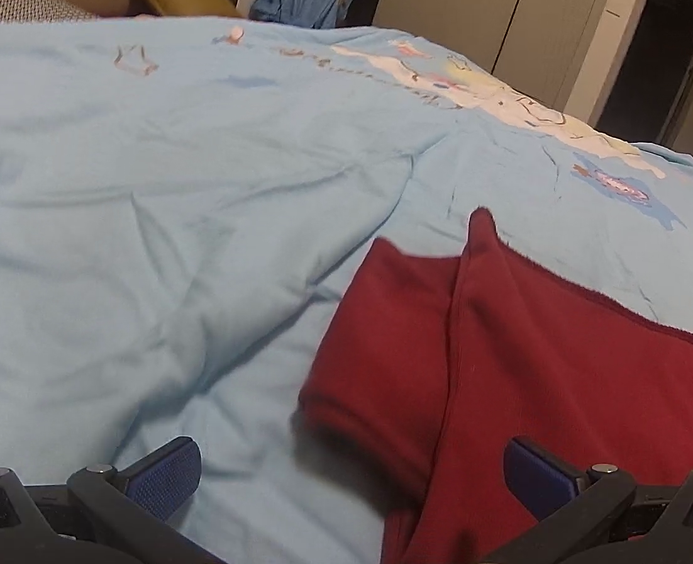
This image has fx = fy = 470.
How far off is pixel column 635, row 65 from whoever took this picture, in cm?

The depth is 315.2 centimeters.

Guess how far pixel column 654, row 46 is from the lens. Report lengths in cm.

It's roughly 301.6 centimeters from the lens.

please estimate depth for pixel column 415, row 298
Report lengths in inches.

Roughly 9.6 inches from the viewpoint.

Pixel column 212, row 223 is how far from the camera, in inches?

About 10.3 inches from the camera.

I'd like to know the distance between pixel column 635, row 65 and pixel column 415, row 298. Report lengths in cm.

~421.5 centimeters

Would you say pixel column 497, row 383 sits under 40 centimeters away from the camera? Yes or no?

yes

